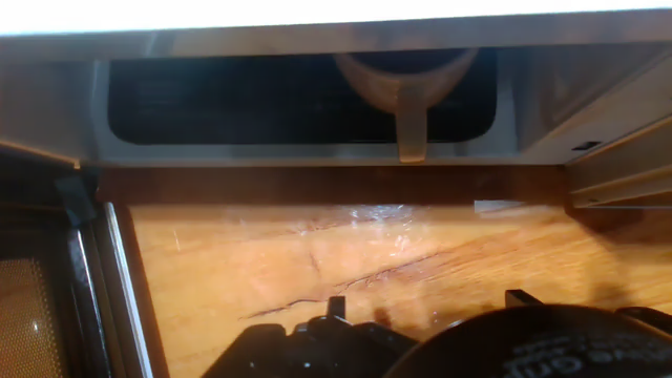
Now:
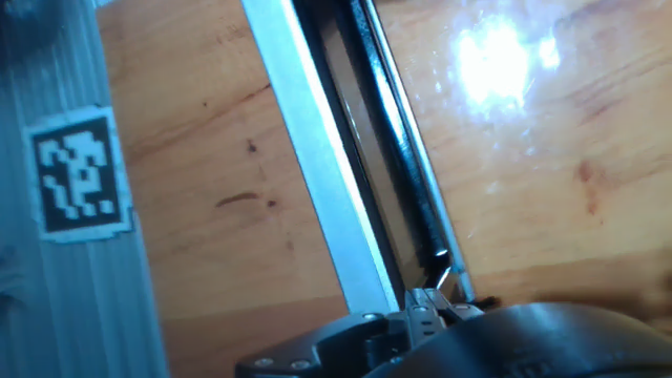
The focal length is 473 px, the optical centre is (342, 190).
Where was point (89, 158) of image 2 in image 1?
out of view
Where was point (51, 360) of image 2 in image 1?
out of view
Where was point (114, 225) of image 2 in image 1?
out of view
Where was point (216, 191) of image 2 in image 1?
out of view
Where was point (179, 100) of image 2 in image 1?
out of view
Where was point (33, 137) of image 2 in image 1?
out of view
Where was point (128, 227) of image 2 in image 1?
out of view
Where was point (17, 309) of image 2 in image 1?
out of view
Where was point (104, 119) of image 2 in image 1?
out of view
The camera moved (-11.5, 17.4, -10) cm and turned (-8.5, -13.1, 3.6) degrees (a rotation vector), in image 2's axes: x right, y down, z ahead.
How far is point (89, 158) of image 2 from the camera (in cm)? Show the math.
Match in image 1: out of view, so can't triangulate
Depth ≈ 67.1 cm
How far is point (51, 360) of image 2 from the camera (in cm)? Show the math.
Match in image 1: out of view, so can't triangulate
Depth ≈ 72.4 cm
